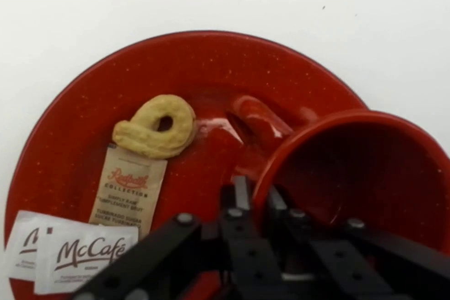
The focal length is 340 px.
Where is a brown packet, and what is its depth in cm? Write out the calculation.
Pixel: (132, 175)
Edge pixels: (119, 225), (137, 154)
Span in pixels = √((137 − 119)² + (225 − 154)²) = 73 px
Physical span ≈ 5.1 cm
Distance = focal length × physical span ÷ span in pixels = 340 × 5.1 ÷ 73 = 23.8 cm
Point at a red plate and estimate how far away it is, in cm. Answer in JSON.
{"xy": [205, 66], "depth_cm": 21.9}
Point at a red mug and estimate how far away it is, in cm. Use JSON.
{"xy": [360, 166], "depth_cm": 18.6}
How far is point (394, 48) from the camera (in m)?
0.24
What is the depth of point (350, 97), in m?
0.21
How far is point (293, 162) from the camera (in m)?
0.22
